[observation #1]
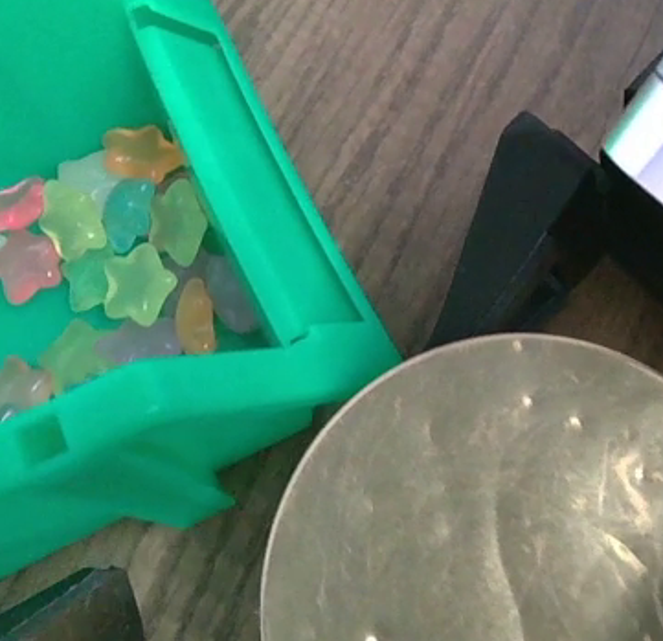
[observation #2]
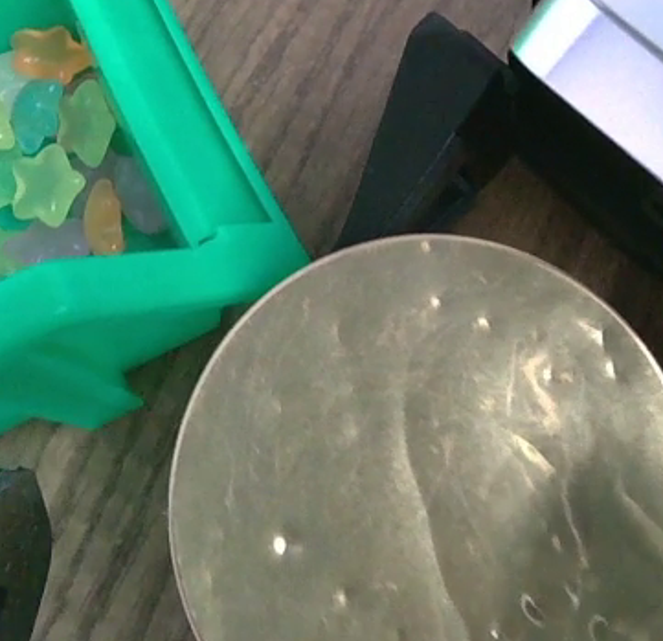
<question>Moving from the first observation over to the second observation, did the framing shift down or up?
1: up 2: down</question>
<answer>2</answer>
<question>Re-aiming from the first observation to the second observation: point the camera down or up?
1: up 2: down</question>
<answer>2</answer>
